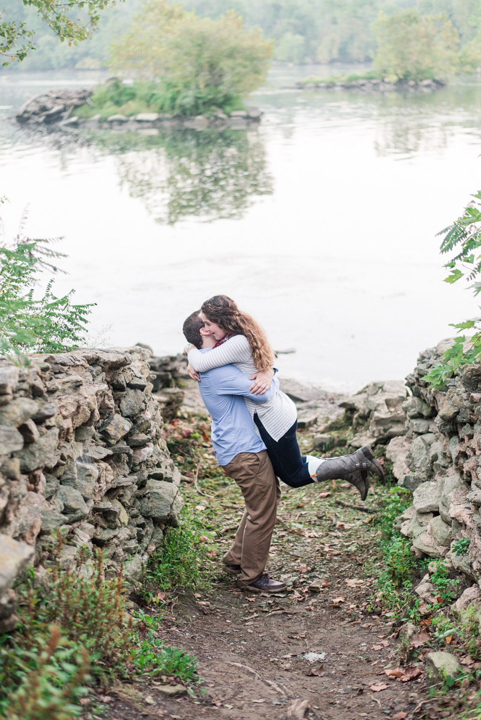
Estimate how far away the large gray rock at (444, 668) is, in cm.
288.9
